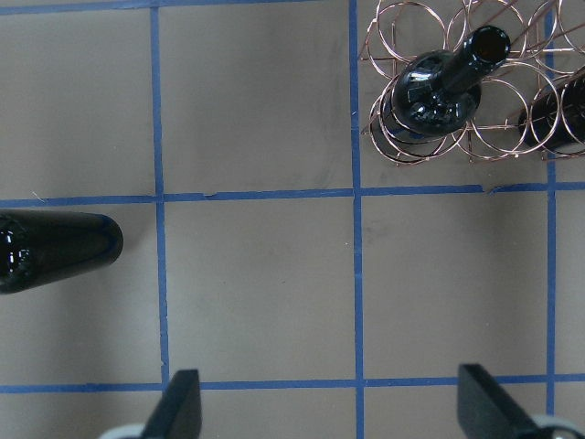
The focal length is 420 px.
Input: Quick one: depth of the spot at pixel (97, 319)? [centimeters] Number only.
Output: 53.4
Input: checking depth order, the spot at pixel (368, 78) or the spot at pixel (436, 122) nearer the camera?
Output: spot at pixel (436, 122)
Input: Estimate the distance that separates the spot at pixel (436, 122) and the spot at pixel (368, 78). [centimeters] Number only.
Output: 18.8
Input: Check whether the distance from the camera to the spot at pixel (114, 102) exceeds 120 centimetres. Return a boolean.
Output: false
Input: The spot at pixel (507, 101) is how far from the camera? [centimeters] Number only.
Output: 51.3
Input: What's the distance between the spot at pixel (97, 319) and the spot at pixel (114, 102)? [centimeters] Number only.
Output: 27.3
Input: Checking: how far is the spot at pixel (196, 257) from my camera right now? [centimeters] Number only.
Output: 52.9
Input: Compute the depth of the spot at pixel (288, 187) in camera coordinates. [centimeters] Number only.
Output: 52.3
